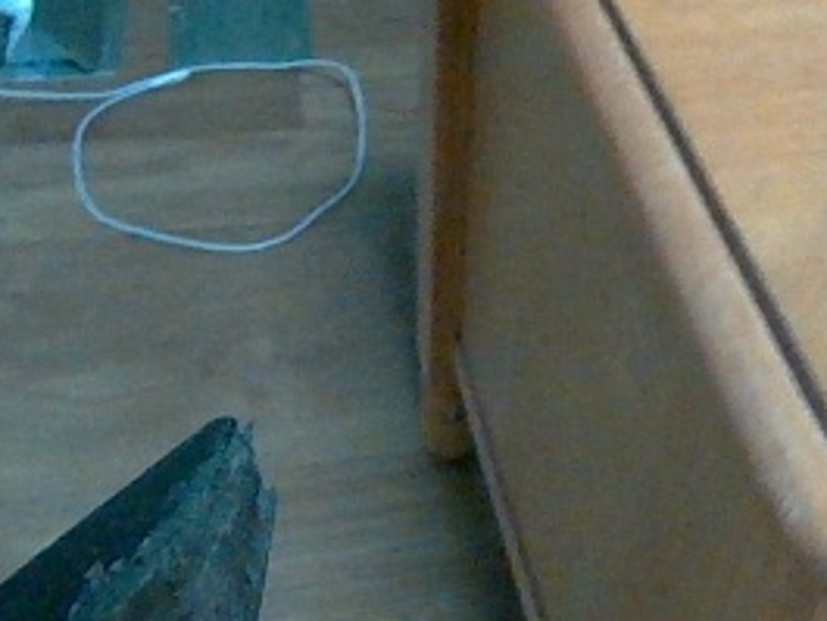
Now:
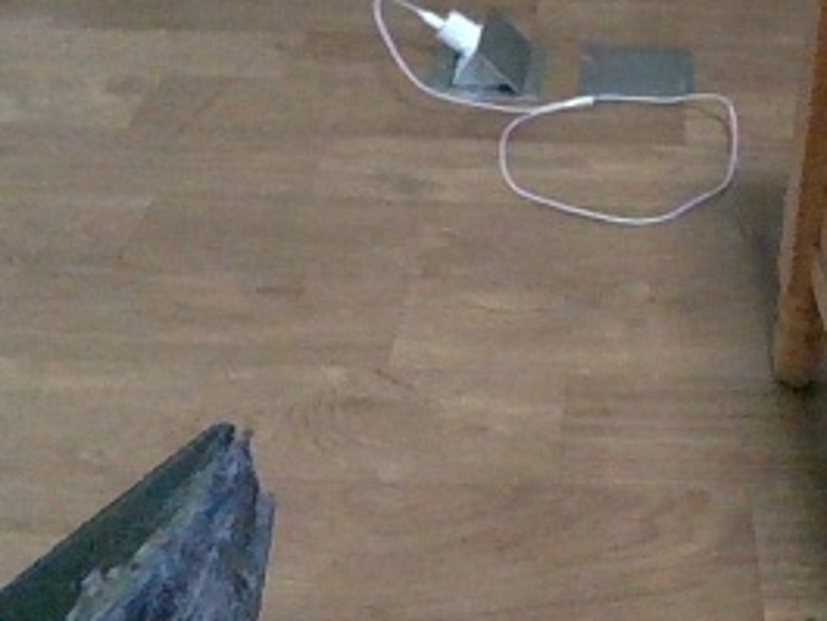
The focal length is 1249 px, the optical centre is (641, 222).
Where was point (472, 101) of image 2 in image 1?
[31, 90]
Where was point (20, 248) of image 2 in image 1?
out of view
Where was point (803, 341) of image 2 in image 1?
[452, 424]
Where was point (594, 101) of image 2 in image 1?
[189, 74]
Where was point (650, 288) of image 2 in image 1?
[272, 341]
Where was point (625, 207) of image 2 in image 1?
[236, 226]
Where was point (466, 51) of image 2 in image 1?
[19, 16]
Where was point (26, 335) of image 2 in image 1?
out of view
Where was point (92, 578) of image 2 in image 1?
on the gripper
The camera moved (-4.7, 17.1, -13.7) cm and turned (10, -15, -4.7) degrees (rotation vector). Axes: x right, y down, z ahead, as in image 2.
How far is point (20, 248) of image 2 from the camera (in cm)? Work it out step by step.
Same point in image 1: out of view, so can't triangulate
Depth: about 103.3 cm
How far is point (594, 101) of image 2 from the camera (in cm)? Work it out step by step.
Same point in image 1: (189, 74)
Lens distortion: small
With the camera's turn undone = (189, 74) rotated by (-10, 15, 4.7) degrees = (540, 275)
Parallax in y = 275 - 101 = 174 px
Pixels from centre = 275 - 222 = 53 px
Depth = (focal length * move down - pixels from centre * move ahead) / parallax = (1249 * 17.1 - 53 * (-13.7)) / 174 = (21357.9 - (-726.1)) / 174 = 22084 / 174 = 126.9 cm
